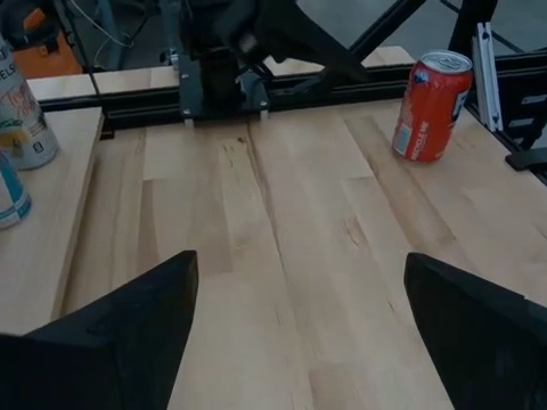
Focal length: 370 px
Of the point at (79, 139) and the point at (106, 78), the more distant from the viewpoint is the point at (106, 78).
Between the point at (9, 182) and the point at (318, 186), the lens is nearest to the point at (9, 182).
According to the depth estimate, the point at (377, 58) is 656 mm from the camera.
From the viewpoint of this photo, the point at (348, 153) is 480 mm away.
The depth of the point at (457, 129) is 517 mm.
